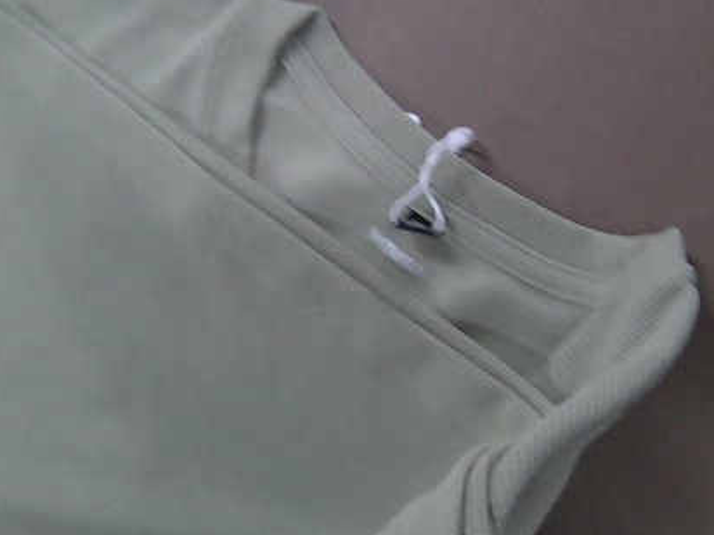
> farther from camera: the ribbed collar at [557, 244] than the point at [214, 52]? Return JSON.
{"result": false}
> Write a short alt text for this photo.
A pale green garment with a white cord looped at its neckline lies on a plain brown surface.
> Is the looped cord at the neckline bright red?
No, the looped cord is white.
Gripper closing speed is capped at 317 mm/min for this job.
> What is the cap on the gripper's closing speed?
317 mm/min
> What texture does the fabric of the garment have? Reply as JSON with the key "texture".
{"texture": "fine ribbing"}
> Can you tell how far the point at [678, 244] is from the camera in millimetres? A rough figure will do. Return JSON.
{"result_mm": 270}
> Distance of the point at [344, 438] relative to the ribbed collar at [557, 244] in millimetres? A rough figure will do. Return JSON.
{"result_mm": 108}
